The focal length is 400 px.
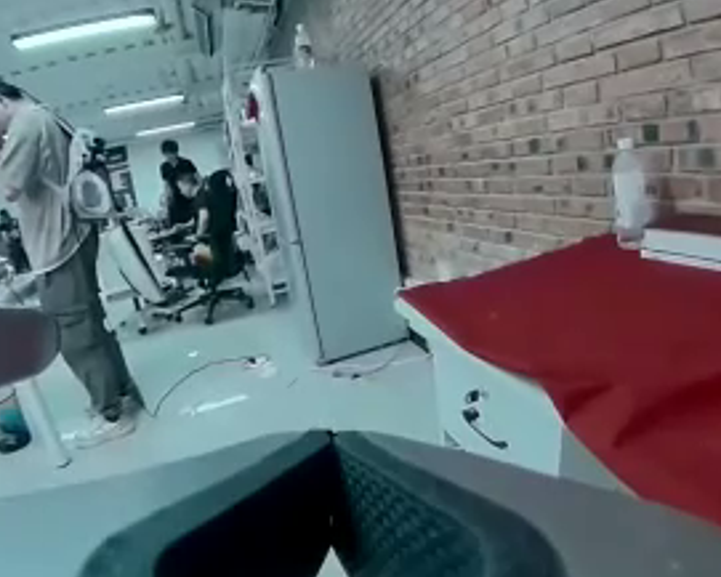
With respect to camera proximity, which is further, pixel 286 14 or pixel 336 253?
pixel 286 14

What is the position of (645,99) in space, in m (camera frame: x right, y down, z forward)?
(0.627, -0.391, 0.726)

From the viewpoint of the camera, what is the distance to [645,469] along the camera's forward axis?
0.910ft

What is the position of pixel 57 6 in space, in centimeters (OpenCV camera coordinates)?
(-233.4, -214.1, 216.2)

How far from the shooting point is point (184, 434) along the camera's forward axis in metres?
1.621

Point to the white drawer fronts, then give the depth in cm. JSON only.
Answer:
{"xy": [493, 421], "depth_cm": 60.2}

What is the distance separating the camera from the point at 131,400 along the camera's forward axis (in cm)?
167.8

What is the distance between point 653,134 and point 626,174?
143mm

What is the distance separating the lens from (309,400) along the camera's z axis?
180.6 cm

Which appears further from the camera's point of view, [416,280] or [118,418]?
[416,280]

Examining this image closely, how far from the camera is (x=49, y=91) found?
352.9 cm

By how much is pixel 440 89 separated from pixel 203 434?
1.710m

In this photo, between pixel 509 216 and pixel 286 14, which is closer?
pixel 509 216

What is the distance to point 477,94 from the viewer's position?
1.236 metres

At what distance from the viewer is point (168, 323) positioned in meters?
3.113

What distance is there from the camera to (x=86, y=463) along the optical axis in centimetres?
142.8

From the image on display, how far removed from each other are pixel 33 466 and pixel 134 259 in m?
1.068

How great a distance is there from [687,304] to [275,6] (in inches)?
150.50
